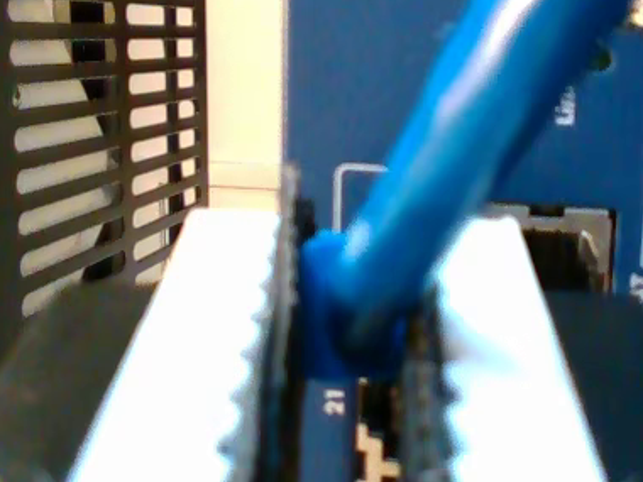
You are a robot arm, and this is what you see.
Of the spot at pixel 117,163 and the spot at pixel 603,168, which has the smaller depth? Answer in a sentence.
It looks like the spot at pixel 603,168 is nearer.
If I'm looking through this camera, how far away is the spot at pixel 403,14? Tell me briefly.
Roughly 107 mm from the viewpoint.
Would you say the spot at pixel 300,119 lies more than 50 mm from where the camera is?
yes
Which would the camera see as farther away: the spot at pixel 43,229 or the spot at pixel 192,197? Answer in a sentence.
The spot at pixel 192,197 is deeper.
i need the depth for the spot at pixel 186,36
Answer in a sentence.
I'd estimate 550 mm.
